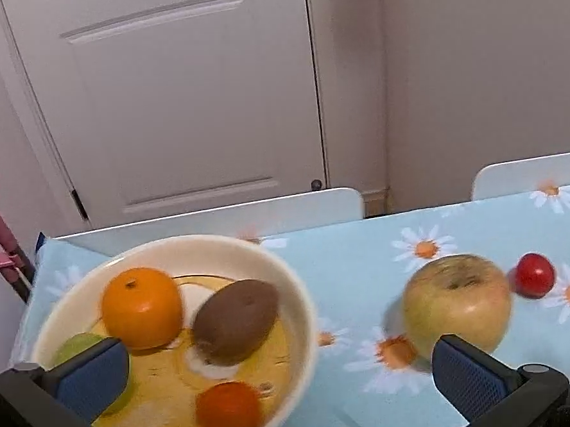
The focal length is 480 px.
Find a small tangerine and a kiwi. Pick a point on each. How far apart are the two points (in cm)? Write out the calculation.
Small tangerine: at (229, 411), depth ≈ 25.7 cm
Kiwi: at (237, 321), depth ≈ 30.4 cm
Offset in the image plane ≈ 4.4 cm
Depth offset = 30.4 - 25.7 = 4.7 cm
Straight-line distance = sqrt(offset in the image plane^2 + depth offset^2) = sqrt(4.4^2 + 4.7^2) = 6.4 cm
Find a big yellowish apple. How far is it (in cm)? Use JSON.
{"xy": [457, 306], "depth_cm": 26.7}
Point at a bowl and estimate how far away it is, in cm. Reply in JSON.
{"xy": [300, 302], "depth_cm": 32.0}
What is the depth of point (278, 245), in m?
0.408
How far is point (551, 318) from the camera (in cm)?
31.3
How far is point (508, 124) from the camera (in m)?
0.653
